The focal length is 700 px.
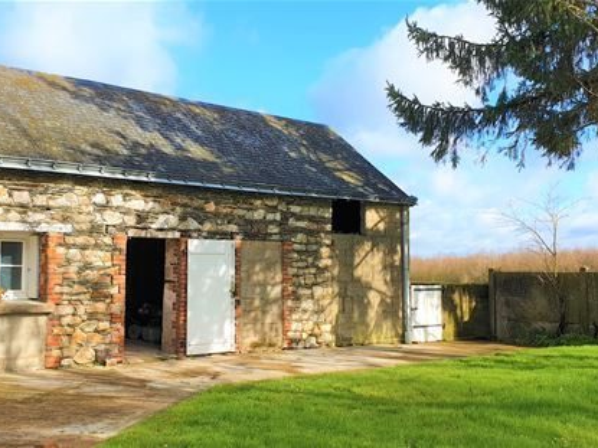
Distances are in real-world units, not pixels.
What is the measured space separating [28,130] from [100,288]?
279cm

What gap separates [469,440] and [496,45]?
7.97m

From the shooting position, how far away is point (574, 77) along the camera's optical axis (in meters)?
10.5

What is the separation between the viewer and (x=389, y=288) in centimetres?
1532

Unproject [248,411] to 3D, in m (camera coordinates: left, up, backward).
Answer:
(0.51, -1.89, -7.01)

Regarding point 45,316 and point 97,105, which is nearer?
point 45,316

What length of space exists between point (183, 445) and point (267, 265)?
7.60 meters

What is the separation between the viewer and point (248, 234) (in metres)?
12.9

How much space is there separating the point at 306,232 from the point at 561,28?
595 cm

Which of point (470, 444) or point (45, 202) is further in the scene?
point (45, 202)

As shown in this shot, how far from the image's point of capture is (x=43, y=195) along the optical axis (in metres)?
10.3

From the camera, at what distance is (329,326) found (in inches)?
558

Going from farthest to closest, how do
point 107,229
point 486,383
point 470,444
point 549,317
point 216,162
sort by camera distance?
point 549,317 > point 216,162 > point 107,229 > point 486,383 > point 470,444

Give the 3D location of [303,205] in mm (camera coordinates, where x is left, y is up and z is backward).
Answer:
(-81, 371, -13848)

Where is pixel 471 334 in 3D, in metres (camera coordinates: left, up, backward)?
(-4.27, -2.75, -17.51)

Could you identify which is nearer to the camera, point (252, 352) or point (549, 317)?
point (252, 352)

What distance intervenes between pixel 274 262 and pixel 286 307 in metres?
0.90

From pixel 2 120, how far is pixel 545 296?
1233cm

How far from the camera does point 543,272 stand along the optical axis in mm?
16587

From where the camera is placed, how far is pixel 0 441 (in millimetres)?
6076

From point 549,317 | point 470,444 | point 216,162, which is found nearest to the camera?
point 470,444

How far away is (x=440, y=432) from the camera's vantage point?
6.28m

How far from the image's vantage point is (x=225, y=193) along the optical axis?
12.6m
